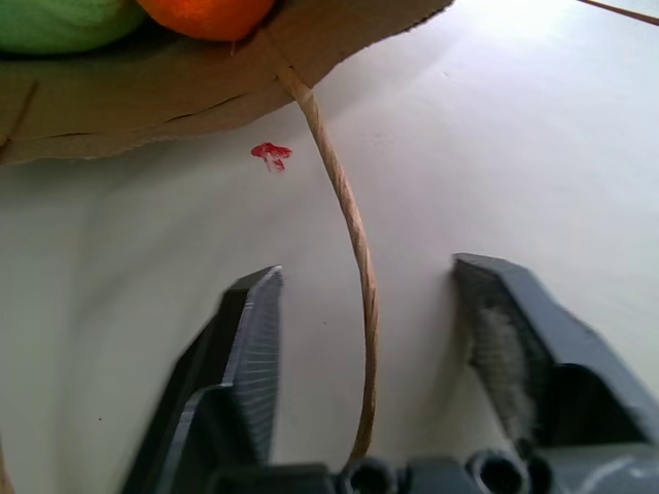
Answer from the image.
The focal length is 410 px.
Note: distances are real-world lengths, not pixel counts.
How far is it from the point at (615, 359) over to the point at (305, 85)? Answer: 3.4 inches
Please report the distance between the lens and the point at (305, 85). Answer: 4.0 inches
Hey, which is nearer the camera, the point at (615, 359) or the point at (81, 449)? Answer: the point at (615, 359)
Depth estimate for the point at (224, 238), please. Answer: 4.6 inches
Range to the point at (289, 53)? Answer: 3.9 inches
